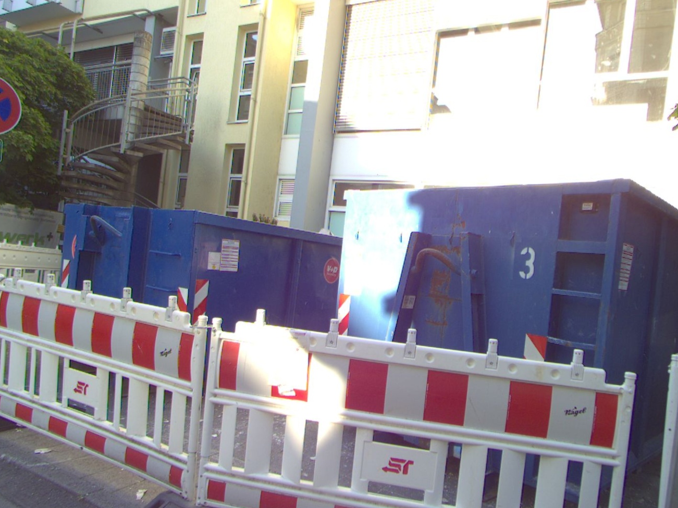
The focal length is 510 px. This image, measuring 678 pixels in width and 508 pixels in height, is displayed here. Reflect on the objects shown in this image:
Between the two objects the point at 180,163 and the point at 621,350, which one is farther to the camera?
the point at 180,163

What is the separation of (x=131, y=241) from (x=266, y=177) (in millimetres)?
8281

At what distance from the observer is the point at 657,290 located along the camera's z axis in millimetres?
3621

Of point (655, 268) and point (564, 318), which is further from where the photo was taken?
point (655, 268)

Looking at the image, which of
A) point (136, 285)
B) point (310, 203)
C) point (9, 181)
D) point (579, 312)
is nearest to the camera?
point (579, 312)

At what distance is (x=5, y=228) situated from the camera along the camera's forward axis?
11.1 m

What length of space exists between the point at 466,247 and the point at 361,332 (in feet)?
4.32

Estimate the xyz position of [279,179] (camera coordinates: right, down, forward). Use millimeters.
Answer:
(-1494, -1807, 13322)

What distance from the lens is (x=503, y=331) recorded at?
3.44 metres

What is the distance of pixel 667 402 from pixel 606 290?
1866 mm

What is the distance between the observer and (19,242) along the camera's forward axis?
11582 millimetres

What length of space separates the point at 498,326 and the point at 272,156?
1040 cm

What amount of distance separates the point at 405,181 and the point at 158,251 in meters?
7.36

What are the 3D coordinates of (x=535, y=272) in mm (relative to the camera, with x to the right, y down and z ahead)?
(1303, 119, 3337)

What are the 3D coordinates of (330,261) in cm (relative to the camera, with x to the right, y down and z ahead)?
(-10, 8, 605)

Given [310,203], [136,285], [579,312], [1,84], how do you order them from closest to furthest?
[579,312]
[136,285]
[1,84]
[310,203]

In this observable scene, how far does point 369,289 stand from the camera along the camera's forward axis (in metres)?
4.37

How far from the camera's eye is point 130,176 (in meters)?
11.5

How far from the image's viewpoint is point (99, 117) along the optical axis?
496 inches

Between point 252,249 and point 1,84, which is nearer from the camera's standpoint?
point 252,249

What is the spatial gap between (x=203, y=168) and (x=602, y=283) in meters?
11.7

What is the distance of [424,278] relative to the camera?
13.1 feet

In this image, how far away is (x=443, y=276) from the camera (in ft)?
12.5
